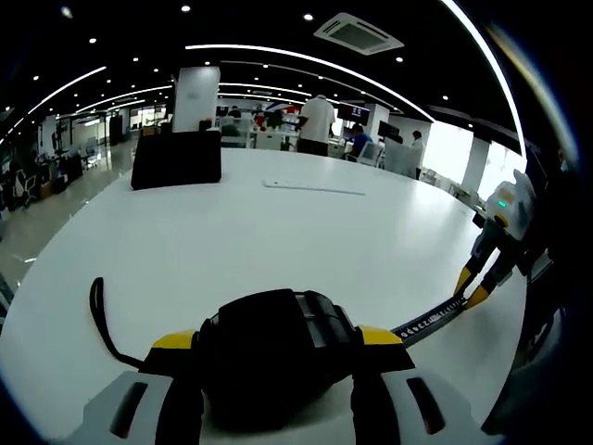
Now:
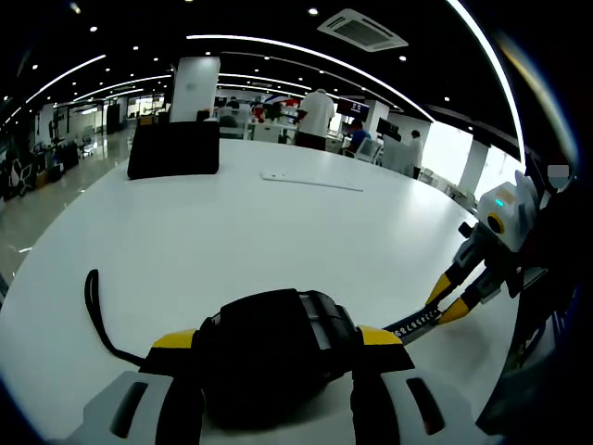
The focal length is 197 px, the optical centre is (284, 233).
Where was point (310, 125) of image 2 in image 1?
[312, 131]
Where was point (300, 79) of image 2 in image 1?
[300, 85]
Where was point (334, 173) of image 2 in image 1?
[337, 178]
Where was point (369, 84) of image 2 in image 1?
[368, 88]
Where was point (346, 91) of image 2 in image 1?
[346, 95]
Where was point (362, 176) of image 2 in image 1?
[365, 180]
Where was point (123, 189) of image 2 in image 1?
[127, 199]
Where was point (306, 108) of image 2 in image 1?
[306, 115]
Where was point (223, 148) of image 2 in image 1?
[225, 157]
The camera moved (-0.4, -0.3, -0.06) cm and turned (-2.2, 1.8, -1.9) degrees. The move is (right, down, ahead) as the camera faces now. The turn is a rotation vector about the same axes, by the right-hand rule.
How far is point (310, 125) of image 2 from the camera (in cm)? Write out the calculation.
In image 1: (312, 131)
Lens distortion: too large to triangulate
Estimated depth ≈ 262.9 cm
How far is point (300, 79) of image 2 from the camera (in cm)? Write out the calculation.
In image 1: (300, 85)
Lens distortion: too large to triangulate
Estimated depth ≈ 511.4 cm
